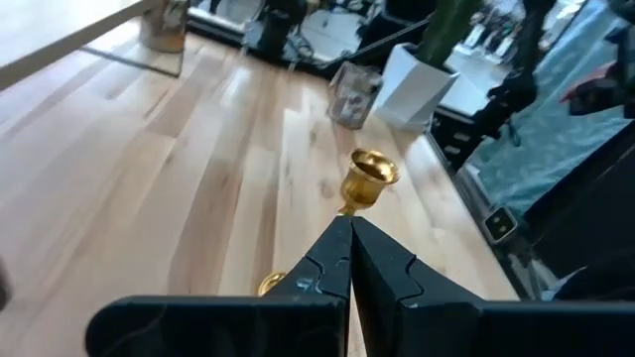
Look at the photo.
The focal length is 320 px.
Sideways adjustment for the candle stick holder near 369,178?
right 19 millimetres
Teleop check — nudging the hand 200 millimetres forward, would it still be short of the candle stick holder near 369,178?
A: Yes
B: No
B
